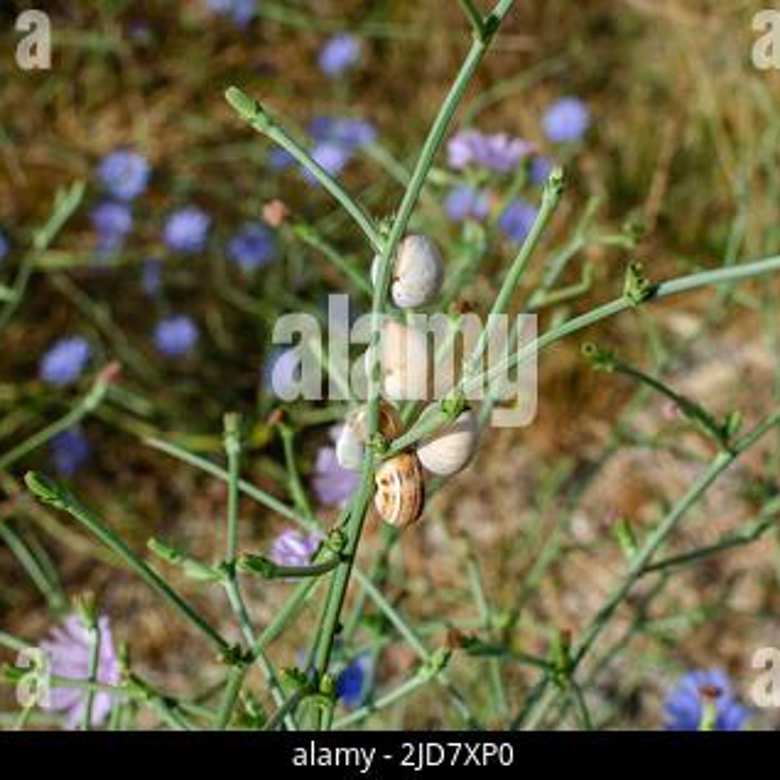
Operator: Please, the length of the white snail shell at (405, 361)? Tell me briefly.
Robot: Somewhere around 0.5 inches.
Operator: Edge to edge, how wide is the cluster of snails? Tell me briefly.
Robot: About 0.8 inches across.
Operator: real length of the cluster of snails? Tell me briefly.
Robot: 2.0 inches, roughly.
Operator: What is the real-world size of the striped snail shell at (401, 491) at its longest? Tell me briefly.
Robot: Probably 0.5 inches.
